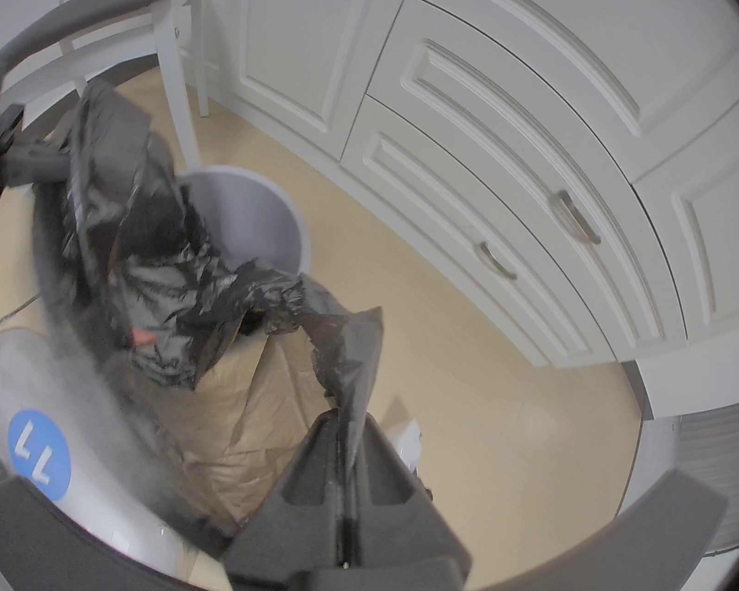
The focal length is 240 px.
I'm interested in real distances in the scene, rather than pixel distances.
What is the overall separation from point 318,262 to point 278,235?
0.22m

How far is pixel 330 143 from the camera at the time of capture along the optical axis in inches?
18.44

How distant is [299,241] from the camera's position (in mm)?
244

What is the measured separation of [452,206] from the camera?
433mm

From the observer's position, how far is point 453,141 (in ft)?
1.10

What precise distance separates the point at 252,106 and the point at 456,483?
108.6cm

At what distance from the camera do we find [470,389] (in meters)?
0.55

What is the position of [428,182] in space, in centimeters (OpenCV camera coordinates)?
(11.5, -21.3, 42.5)

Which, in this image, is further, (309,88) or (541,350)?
(541,350)

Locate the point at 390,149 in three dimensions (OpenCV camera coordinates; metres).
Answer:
(0.045, -0.275, 0.411)

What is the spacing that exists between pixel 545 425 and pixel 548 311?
1.445ft

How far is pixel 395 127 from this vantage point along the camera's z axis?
36.8 centimetres

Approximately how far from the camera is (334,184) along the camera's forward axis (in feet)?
1.89

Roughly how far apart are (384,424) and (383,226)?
0.45 metres

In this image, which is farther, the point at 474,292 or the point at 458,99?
the point at 474,292

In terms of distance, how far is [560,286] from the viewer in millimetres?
413

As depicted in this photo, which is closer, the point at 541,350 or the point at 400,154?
the point at 400,154

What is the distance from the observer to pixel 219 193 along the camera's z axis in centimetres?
25.0

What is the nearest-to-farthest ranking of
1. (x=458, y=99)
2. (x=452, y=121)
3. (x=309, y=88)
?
(x=458, y=99) → (x=452, y=121) → (x=309, y=88)

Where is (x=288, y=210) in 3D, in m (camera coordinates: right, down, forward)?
(-0.090, -0.097, 0.250)

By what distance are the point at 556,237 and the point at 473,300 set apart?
11.34 inches

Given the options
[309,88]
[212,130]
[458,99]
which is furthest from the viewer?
[212,130]

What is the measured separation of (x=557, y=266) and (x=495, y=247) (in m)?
0.12
